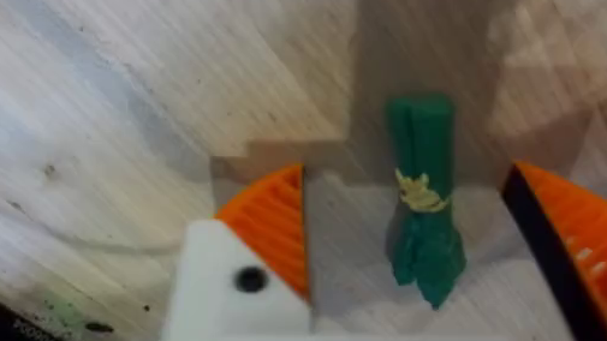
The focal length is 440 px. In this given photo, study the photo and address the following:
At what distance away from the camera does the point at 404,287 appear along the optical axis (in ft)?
0.72

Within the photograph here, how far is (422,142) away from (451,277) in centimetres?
7.7

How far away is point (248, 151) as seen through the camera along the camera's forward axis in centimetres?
18.8

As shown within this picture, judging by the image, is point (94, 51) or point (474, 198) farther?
point (474, 198)

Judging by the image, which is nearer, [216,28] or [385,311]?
[216,28]

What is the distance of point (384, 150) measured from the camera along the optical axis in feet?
0.62

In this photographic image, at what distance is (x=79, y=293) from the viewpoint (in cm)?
21.5

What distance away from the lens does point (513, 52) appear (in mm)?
173

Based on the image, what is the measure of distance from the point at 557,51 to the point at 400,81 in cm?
6.2

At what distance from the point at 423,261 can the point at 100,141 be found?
15.2 cm

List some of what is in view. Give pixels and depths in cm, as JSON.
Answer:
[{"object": "dark-green vegetable", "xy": [424, 209], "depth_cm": 18.3}]

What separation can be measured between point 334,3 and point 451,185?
8.7 cm

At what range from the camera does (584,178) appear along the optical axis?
0.644 feet

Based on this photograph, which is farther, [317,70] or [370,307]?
[370,307]

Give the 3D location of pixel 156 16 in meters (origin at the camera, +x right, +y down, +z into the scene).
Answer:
(-0.055, -0.058, 0.166)

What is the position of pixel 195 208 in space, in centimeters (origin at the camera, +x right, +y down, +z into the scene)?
(-4.9, 1.7, 19.8)

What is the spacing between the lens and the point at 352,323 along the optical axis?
0.23m

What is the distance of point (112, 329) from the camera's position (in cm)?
22.5
